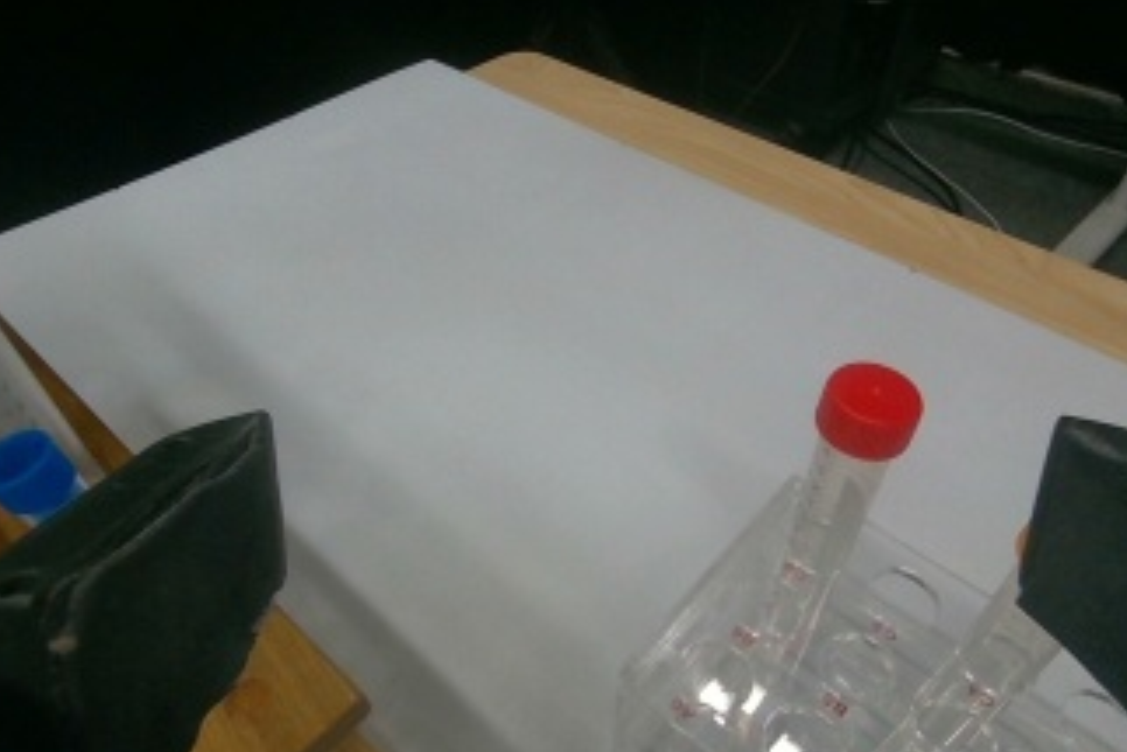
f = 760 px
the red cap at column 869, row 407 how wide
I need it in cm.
2.0 cm
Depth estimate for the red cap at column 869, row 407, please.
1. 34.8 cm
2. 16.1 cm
2. 16.1 cm
